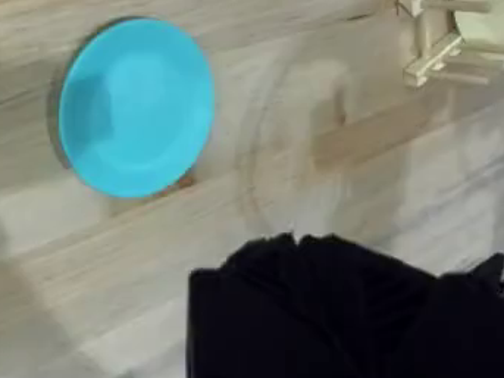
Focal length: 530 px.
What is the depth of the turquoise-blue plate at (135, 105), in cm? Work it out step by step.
Physical size: about 11.6 cm
Edges: (86, 184), (182, 30)
Apparent size = sqrt((182 - 86)^2 + (184 - 30)^2) = 181 px
Distance = focal length * physical size / apparent size = 530 * 11.6 / 181 = 34.0 cm
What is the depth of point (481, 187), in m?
0.668
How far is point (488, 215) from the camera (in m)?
0.710
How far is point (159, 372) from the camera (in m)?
0.453
